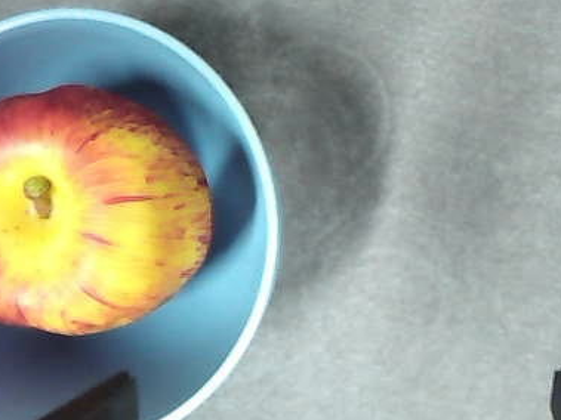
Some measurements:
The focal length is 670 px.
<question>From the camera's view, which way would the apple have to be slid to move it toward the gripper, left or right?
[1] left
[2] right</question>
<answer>2</answer>
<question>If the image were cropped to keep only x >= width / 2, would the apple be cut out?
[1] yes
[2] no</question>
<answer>1</answer>
